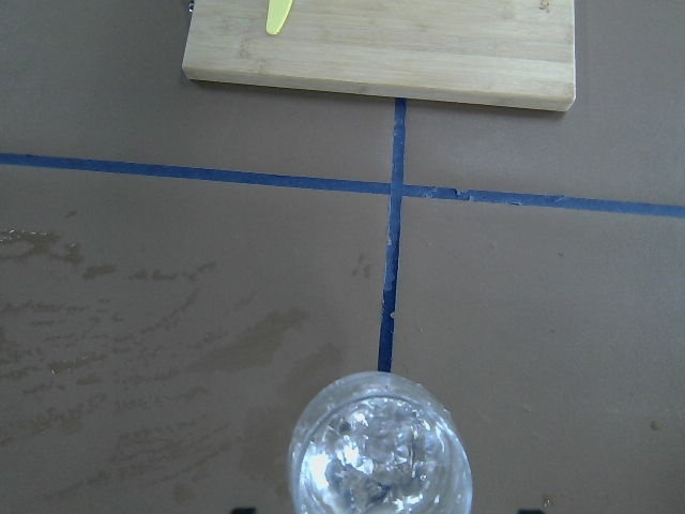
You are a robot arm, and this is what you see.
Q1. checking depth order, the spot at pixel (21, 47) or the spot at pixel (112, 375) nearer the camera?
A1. Pretty sure it's the spot at pixel (112, 375).

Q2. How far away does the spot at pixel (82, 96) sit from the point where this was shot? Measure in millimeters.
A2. Roughly 431 mm.

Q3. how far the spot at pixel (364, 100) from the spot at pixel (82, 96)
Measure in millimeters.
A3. I'd say 245 mm.

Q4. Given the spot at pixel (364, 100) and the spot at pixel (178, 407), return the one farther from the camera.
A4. The more distant is the spot at pixel (364, 100).

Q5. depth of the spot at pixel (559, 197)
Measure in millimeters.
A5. 407 mm, roughly.

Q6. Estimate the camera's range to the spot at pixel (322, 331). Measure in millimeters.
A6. Roughly 382 mm from the viewpoint.

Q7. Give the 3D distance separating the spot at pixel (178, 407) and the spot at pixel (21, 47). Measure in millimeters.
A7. Best guess: 351 mm.

